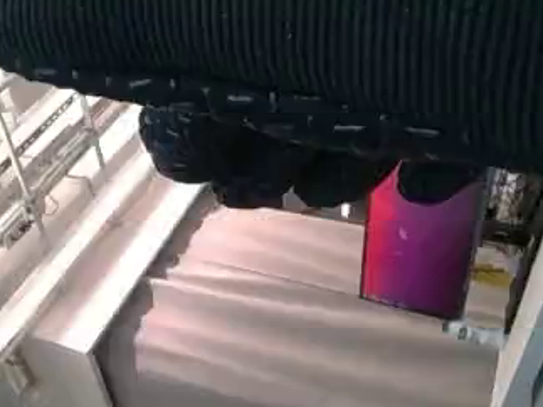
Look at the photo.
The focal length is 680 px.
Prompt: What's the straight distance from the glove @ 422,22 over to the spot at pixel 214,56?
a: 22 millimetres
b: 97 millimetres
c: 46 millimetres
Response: a

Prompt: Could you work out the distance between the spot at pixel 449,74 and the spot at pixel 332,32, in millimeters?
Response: 12 millimetres.

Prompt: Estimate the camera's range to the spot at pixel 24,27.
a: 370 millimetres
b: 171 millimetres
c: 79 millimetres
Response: c

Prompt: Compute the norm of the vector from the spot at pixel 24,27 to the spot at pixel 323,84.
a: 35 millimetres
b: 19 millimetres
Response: a

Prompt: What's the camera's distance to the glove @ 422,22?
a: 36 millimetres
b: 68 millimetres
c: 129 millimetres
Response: b

